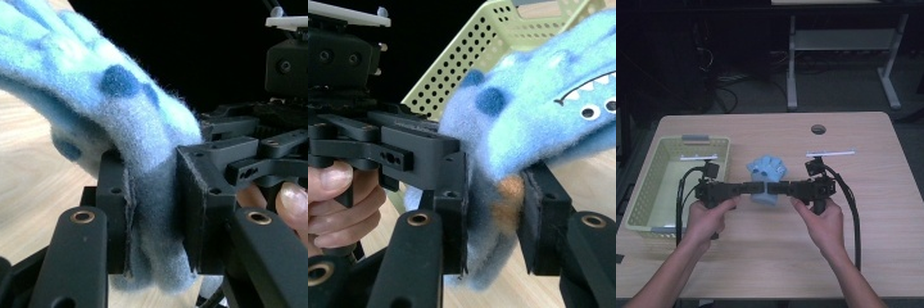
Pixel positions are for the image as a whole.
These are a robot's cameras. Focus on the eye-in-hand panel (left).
Prompt: I'm trying to figure out if the glove at (111, 92) or point (277, 101) is closer to the camera. Which?
a: point (277, 101)
b: the glove at (111, 92)
Response: b

Prompt: Between point (101, 104) and point (188, 33), how much farther out is the latter?
a: 14.0 inches
b: 40.3 inches
c: 19.9 inches
d: 28.3 inches
Response: b

Prompt: For this image, determine the depth of point (16, 149).
a: 10.3 inches
b: 20.1 inches
Response: a

Prompt: Compute the depth of point (103, 115) in camera coordinates.
a: 2.1 inches
b: 3.2 inches
Response: b

Prompt: How far from the camera would you say point (68, 200) is?
a: 6.3 inches
b: 11.1 inches
Response: b

Prompt: please estimate depth for point (57, 60)
a: 0.8 inches
b: 2.0 inches
c: 1.2 inches
d: 3.1 inches
Response: d

Prompt: Between point (16, 149) and the glove at (111, 92), how far is it?
a: 76.3 inches
b: 17.5 inches
c: 8.4 inches
d: 36.6 inches
Response: c

